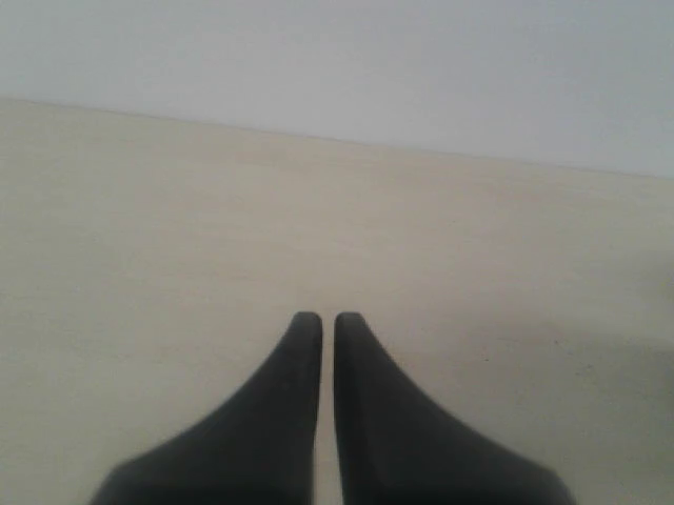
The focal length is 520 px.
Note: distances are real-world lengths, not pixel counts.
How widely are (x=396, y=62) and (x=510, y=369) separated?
0.414 m

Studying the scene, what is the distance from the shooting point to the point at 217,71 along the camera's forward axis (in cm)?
67.3

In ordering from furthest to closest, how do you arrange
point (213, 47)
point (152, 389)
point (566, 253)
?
point (213, 47) > point (566, 253) > point (152, 389)

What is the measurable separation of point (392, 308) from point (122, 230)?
0.839 feet

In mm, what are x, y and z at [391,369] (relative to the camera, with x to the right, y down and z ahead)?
(9, 23, 84)

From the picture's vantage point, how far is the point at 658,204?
63.5cm

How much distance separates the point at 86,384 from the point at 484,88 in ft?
1.804

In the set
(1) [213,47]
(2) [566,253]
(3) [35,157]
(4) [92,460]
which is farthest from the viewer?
(1) [213,47]

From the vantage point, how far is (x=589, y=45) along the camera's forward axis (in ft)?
2.027

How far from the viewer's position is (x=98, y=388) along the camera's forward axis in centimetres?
33.1

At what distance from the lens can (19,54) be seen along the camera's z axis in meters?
0.679

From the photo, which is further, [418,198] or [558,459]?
[418,198]

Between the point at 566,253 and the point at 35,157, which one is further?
the point at 35,157

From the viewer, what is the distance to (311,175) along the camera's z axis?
61.1 centimetres

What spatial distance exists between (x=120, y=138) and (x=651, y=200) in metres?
0.657

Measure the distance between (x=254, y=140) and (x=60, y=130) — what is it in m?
0.235

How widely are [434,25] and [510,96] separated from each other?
134 mm

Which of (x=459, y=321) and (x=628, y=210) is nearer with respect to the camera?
(x=459, y=321)

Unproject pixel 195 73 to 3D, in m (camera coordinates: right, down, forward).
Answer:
(-0.181, -0.203, 0.677)

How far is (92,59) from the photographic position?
2.220 feet

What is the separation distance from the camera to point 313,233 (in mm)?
503

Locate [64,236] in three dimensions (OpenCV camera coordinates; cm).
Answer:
(-23.9, 0.6, 46.3)

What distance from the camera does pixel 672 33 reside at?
1.973 ft
